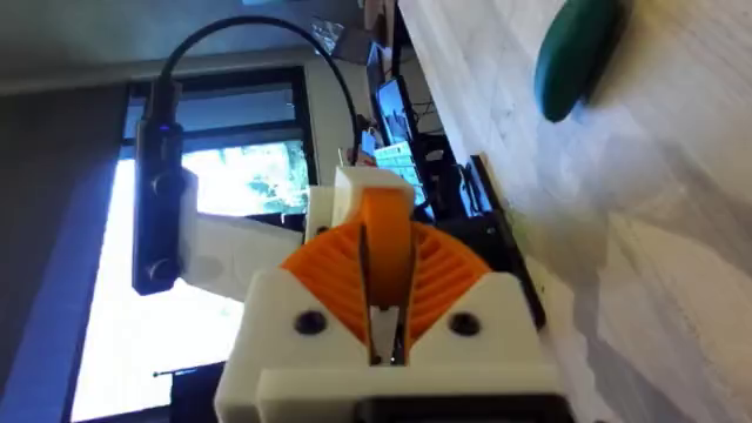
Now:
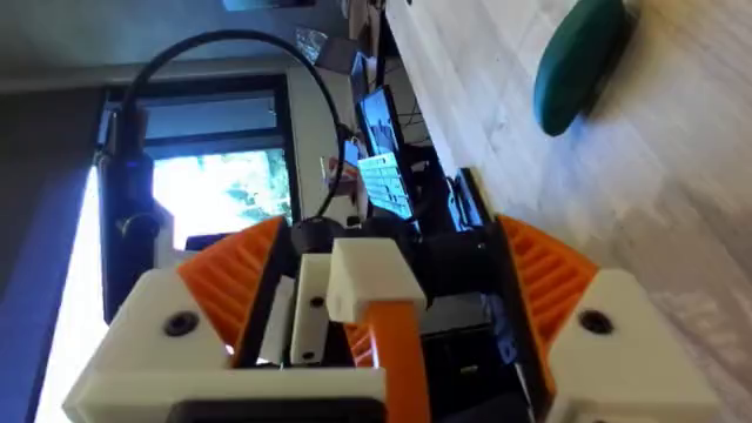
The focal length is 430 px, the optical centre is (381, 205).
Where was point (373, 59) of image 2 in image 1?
[388, 49]
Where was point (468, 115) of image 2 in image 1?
[477, 103]
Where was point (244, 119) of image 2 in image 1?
[263, 111]
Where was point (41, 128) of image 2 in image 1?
[70, 125]
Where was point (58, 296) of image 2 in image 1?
[90, 286]
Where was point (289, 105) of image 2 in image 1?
[307, 97]
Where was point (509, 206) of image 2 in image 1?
[517, 191]
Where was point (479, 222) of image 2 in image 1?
[489, 208]
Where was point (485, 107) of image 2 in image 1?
[493, 95]
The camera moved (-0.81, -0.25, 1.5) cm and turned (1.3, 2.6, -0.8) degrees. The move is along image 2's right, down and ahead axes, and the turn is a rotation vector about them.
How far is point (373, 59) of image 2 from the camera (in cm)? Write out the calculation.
Same point in image 1: (388, 49)
Lens distortion: small
Corrected for the turn = (388, 49) rotated by (-1.3, -2.6, 0.8) degrees = (371, 60)
Shift in x = 371 - 373 = -2 px, too small to triangulate
Depth ≈ 139.1 cm
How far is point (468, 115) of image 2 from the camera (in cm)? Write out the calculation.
Same point in image 1: (477, 103)
Lens distortion: small
Corrected for the turn = (477, 103) rotated by (-1.3, -2.6, 0.8) degrees = (458, 115)
Shift in x = 458 - 468 = -10 px
Pixels from centre = 458 - 381 = 77 px
Depth = (focal length * move right - pixels from centre * move ahead) / shift = (430 * (-0.81) - 77 * 1.5) / (-10) = (-348.3 - 115.5) / (-10) = -463.8 / (-10) = 46.4 cm
